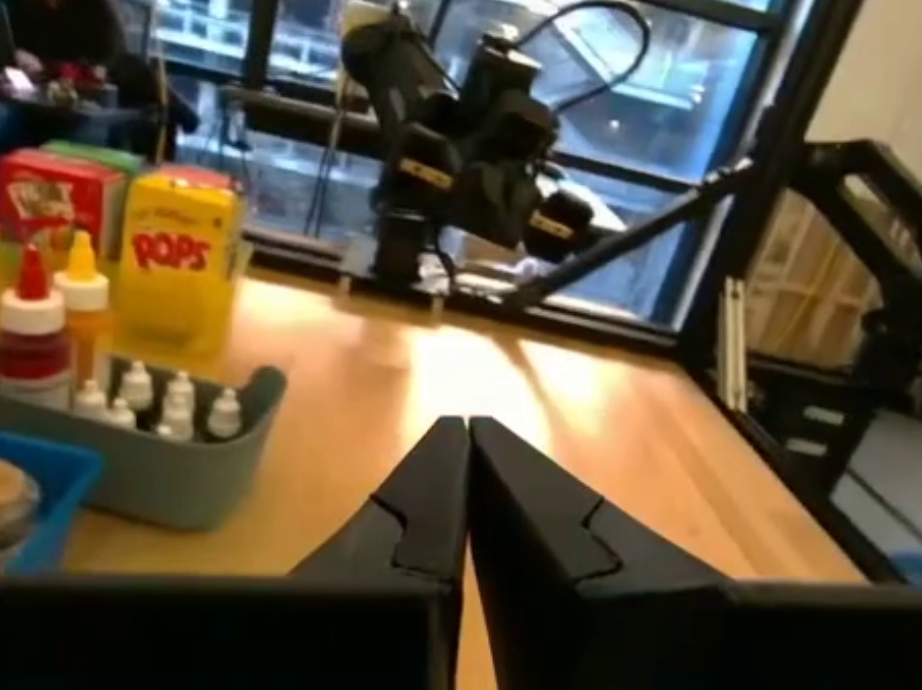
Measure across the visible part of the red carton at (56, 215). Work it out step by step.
Physical size ≈ 6.4 cm
Edge pixels: (51, 247), (67, 159)
Apparent size = √((67 − 51)² + (247 − 159)²) = 89 px
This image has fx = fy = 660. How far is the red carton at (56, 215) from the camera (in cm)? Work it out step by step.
Distance from the camera = focal length × physical size ÷ apparent size = 660 × 6.4 ÷ 89 = 47.5 cm
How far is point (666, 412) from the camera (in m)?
0.631
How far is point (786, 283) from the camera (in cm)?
353.9
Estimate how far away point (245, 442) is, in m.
0.330
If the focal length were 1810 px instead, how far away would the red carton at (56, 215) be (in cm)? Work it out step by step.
Distance from the camera = focal length × physical size ÷ apparent size = 1810 × 6.4 ÷ 89 = 130.2 cm
